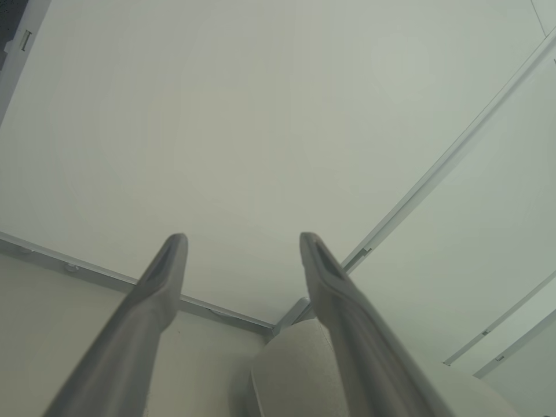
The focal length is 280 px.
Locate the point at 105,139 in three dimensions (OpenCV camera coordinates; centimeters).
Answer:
(-36.6, -14.9, 57.0)

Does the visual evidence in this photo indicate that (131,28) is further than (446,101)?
No

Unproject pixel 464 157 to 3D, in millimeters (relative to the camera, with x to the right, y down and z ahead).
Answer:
(569, -154, 915)

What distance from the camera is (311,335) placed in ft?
2.17

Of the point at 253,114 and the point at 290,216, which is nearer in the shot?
the point at 253,114

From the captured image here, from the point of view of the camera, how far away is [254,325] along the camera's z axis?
3.521 feet

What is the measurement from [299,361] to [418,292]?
77.4cm

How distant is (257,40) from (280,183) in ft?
1.09

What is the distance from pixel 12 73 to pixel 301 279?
90.6cm

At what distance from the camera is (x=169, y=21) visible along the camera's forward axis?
1.691ft

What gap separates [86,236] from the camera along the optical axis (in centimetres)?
65.0

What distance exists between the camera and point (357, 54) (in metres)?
0.67

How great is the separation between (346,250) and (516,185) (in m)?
0.64

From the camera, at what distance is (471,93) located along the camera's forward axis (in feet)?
2.67

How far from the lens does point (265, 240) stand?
0.84 metres

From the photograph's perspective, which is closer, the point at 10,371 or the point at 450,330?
the point at 10,371

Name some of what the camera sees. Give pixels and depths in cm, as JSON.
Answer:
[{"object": "seat", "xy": [295, 370], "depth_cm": 61.7}]

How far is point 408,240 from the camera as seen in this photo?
3.370ft
